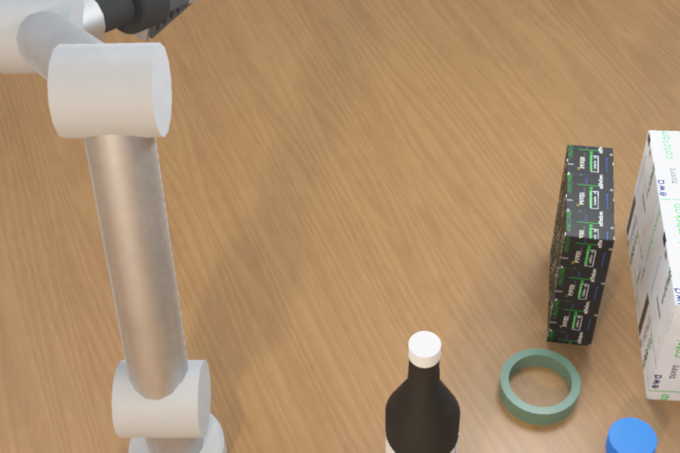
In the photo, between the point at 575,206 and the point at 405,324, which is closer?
the point at 575,206

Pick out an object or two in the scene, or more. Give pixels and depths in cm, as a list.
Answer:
- bottle (422, 404): 103.0 cm

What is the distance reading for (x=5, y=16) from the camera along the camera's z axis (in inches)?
45.73

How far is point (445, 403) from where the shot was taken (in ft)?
3.418

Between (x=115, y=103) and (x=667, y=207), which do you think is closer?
(x=115, y=103)

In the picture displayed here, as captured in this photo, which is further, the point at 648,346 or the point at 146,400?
the point at 648,346

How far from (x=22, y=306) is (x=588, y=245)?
75.0cm

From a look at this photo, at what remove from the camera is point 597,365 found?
52.25 inches

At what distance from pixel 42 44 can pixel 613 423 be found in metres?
0.781

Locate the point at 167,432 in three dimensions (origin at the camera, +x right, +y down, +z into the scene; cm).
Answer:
(-18.5, 22.2, 114.0)

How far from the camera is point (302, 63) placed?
175.9 centimetres

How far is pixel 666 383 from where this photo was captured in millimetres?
1262

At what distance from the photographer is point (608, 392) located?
1300 millimetres

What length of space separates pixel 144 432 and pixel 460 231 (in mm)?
558

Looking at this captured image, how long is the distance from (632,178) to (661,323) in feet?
1.240

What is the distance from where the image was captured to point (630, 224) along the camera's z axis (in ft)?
4.755

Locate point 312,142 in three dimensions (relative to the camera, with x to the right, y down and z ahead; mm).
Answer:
(-42, -129, 1627)

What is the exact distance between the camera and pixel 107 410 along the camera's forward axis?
1311 mm
